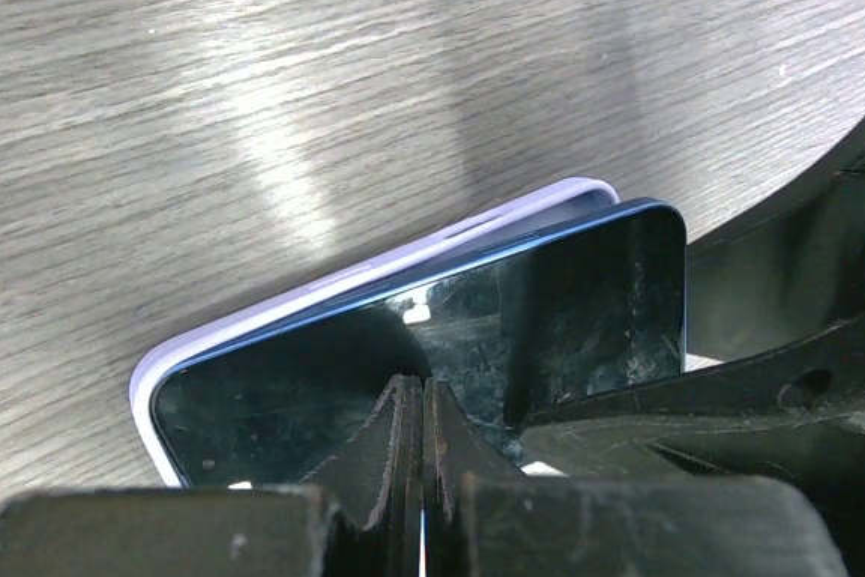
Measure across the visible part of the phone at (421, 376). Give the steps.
Actual size ≈ 14.7 cm
Endpoints: (164, 450), (684, 301)
Size in the image = √((684 − 164)² + (450 − 301)²) = 541 px
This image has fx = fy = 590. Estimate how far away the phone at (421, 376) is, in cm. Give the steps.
Distance from the camera = focal length × actual size / size in the image = 590 × 14.7 / 541 = 16.0 cm
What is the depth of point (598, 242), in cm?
16.0
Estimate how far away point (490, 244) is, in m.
0.158
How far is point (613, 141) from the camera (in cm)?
19.0
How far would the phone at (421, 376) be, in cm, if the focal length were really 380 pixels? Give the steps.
Distance from the camera = focal length × actual size / size in the image = 380 × 14.7 / 541 = 10.3 cm
